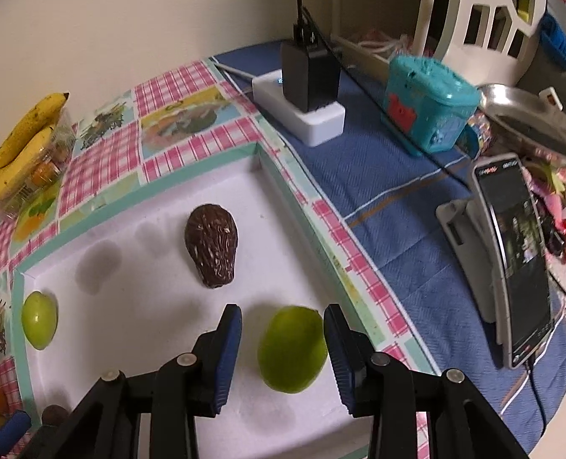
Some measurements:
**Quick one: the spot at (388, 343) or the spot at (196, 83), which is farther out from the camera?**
The spot at (196, 83).

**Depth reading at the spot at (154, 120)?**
11.2 inches.

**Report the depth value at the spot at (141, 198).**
7.6 inches.

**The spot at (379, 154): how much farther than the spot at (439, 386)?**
6.6 inches.

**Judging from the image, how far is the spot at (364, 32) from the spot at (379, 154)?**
13.4 inches.

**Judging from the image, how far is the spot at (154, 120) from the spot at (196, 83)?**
3.6 inches.

